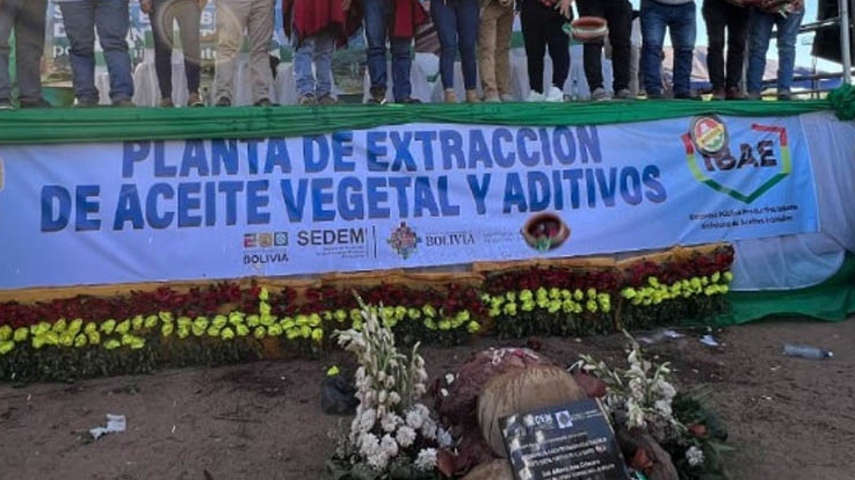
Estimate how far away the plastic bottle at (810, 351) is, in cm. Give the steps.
Edges: (782, 349), (832, 355)
Physical size: about 34.8 cm
Size in the image = sqrt((832 - 782)^2 + (355 - 349)^2) = 50 px
Focal length: about 680 px
Depth = focal length * physical size / size in the image = 680 * 34.8 / 50 = 473.3 cm
